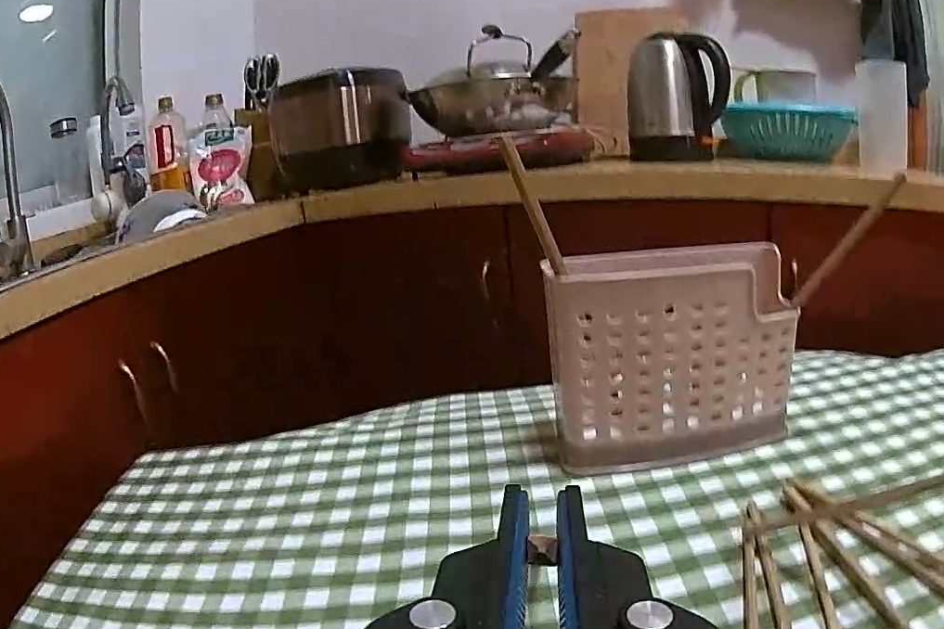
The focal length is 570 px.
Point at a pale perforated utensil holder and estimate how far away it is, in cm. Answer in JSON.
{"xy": [669, 348], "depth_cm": 37.7}
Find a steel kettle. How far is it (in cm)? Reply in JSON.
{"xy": [674, 109], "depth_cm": 86.2}
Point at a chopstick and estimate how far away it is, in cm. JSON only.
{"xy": [509, 151], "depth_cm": 30.8}
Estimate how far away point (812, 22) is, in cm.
101.4
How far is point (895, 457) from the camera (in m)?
0.381
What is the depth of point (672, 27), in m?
1.090
